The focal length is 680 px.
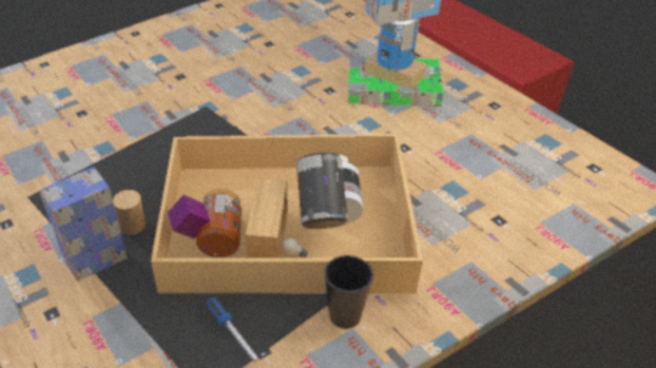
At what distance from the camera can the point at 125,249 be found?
1.100m

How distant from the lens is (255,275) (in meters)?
1.018

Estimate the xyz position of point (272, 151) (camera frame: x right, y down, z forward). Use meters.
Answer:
(-0.101, -0.060, 1.236)

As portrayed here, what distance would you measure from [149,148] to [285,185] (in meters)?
0.342

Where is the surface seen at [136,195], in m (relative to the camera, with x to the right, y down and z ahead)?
(-0.321, 0.019, 1.110)

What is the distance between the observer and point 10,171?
1.239 meters

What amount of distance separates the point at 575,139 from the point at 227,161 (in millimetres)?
658

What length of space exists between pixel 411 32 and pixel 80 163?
689mm

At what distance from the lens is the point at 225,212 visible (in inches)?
42.27

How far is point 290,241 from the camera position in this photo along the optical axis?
108.3 cm

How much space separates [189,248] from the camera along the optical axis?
1.105 metres

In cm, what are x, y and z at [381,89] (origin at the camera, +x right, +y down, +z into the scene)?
(10.7, -19.2, 141.2)

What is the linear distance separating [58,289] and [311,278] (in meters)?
0.405

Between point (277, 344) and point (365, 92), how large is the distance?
0.618m

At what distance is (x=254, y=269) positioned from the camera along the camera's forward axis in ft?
3.309

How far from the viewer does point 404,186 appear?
112.9cm

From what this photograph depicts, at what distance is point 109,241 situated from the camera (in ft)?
3.411
